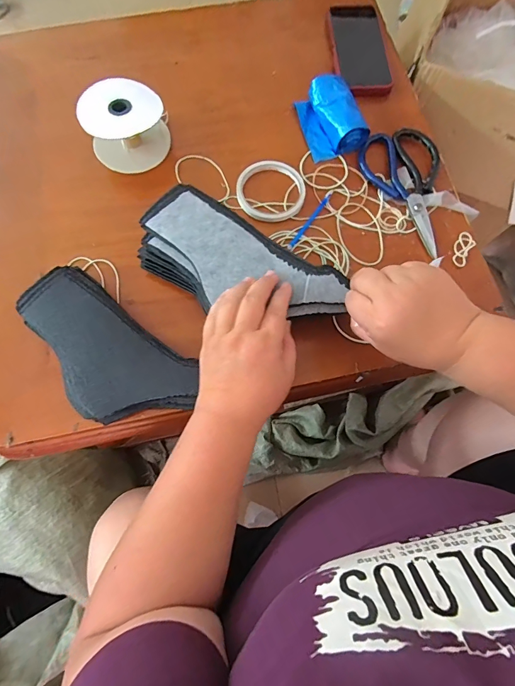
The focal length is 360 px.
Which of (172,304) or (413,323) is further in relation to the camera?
(172,304)

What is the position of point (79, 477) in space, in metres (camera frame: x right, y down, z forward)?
(-0.293, 0.223, 0.589)

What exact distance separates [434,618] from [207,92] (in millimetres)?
619

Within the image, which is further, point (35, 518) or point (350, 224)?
point (35, 518)

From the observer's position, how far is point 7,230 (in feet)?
1.426

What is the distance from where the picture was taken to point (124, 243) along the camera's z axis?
0.449 m

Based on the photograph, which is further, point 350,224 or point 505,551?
point 350,224

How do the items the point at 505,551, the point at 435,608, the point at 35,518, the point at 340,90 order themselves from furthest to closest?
the point at 35,518
the point at 340,90
the point at 505,551
the point at 435,608

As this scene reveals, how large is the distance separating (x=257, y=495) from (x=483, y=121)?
788mm

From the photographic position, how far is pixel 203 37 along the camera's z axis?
0.546 m

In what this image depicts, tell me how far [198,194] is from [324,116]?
23.8cm

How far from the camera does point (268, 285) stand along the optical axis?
34.6 centimetres

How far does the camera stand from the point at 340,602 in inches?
7.84

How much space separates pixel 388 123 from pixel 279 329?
0.417m

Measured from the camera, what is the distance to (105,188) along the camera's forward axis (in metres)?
0.471

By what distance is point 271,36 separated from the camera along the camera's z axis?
0.546 metres

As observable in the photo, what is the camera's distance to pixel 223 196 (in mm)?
473

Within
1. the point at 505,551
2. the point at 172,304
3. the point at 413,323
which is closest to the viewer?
the point at 505,551

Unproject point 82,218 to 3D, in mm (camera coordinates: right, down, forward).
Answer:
(-222, -159, 454)

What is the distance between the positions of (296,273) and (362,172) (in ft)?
0.714

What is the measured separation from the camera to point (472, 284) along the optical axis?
1.466 feet

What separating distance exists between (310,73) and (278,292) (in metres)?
0.397

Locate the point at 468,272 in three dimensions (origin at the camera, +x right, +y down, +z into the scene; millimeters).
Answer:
(265, -89, 449)
